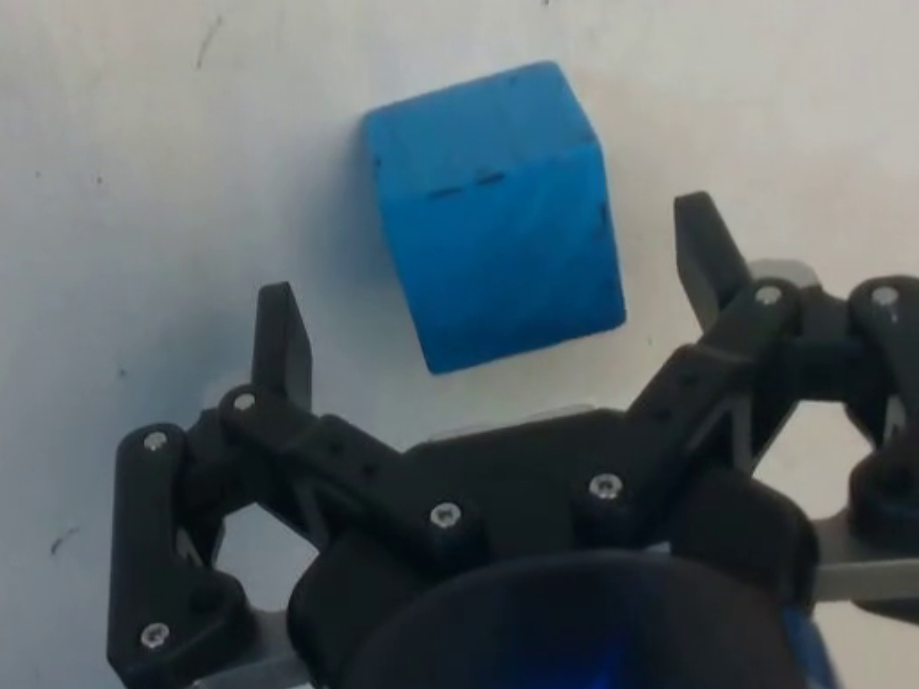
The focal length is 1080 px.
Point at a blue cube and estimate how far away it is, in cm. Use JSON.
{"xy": [496, 216], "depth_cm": 23.8}
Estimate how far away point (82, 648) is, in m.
0.391
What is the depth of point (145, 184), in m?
0.281
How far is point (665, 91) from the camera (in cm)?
27.4
